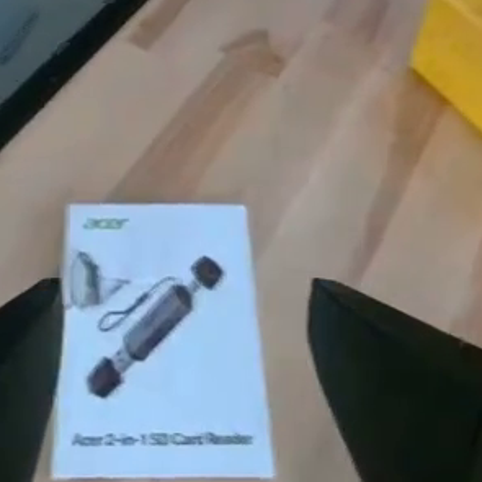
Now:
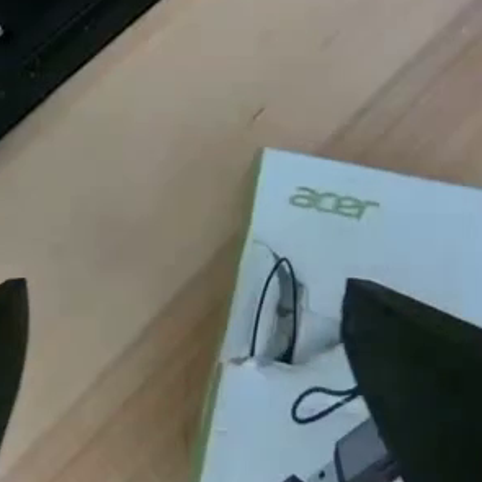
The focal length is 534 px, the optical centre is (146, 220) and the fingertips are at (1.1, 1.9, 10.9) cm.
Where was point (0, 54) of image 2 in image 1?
out of view
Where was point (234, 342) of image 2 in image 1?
[65, 299]
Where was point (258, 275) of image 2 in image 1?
[73, 265]
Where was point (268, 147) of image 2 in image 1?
[70, 204]
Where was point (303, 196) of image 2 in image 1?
[90, 223]
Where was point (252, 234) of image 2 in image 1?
[68, 246]
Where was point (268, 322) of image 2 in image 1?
[82, 287]
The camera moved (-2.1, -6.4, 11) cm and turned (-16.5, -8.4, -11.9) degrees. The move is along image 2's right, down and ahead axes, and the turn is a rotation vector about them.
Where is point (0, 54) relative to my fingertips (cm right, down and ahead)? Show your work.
Same point in image 1: out of view, so can't triangulate
Estimated depth ≈ 13.7 cm
Right of the camera = (x − centre x) × depth / focal length = (0 − 146) × 13.7 / 534 = -3.7 cm
Down from the camera = (y − centre y) × depth / focal length = (54 − 220) × 13.7 / 534 = -4.3 cm
Offset = (right, down, depth) − fingertips = (-3.7, -4.3, 13.7) − (1.1, 1.9, 10.9) = (-4.8, -6.2, 2.8) cm
Between the fingers? no
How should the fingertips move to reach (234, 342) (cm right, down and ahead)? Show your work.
Same point in image 1: (65, 299)
Lens distortion: small
Corrected for the turn = (65, 299) rotated by (16.5, 8.4, 11.9) degrees = (145, 135)
Shift in y = 135 − 342 = -207 px
Pixels from centre = 135 − 220 = -85 px
Depth = (focal length × move down − pixels from centre × move ahead) / shift = (534 × (-6.4) − (-85) × 11) / (-207) = (-3417.6 − (-935)) / (-207) = -2482.6 / (-207) = 12.0 cm
Right of the camera = (x − centre x) × depth / focal length = (234 − 146) × 12.0 / 534 = 2.0 cm
Down from the camera = (y − centre y) × depth / focal length = (342 − 220) × 12.0 / 534 = 2.7 cm
Offset = (right, down, depth) − fingertips = (2.0, 2.7, 12.0) − (1.1, 1.9, 10.9) = (0.9, 0.8, 1.1) cm
Between the fingers? maybe
